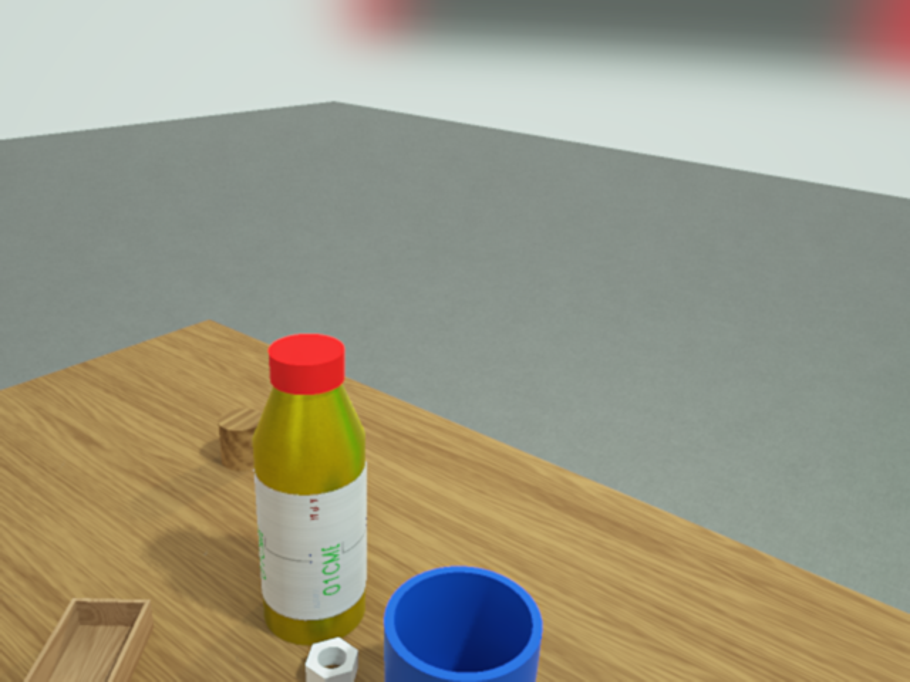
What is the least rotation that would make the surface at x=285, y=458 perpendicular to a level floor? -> about 21 deg
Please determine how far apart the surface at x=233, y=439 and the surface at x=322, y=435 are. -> about 16.8 cm
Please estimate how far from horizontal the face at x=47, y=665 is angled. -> about 88 deg
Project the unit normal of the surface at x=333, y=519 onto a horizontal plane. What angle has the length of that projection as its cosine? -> about 0 deg
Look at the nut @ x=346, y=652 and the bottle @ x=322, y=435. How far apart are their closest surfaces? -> about 0.9 cm
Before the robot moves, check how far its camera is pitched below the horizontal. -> about 24 deg
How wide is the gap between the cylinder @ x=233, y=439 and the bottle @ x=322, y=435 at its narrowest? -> about 10.2 cm
